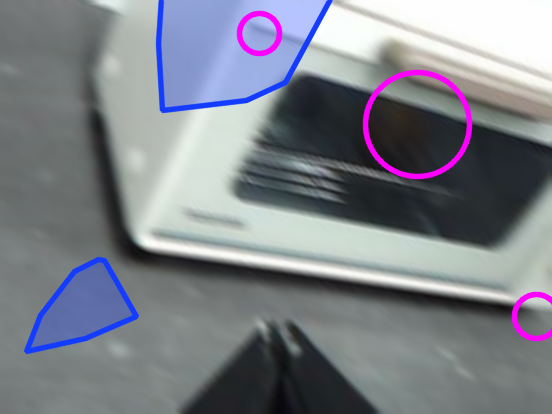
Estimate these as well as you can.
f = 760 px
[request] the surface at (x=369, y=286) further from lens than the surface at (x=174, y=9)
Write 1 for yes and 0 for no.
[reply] 1
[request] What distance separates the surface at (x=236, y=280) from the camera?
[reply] It's 0.500 meters away.
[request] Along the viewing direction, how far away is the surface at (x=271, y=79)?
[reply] I'd say 0.394 meters.
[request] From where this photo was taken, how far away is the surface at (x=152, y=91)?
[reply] 0.453 meters, roughly.
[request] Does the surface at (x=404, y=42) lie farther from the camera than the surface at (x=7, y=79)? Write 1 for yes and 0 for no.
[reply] 0
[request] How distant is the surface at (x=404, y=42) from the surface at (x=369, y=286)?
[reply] Approximately 0.218 meters.
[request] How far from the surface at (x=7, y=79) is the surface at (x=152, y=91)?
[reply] They're about 0.186 meters apart.
